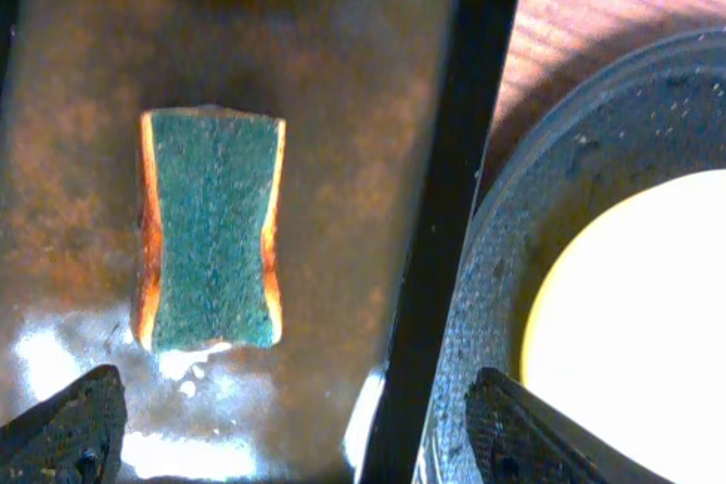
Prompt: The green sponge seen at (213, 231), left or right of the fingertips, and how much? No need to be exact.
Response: 3 centimeters left.

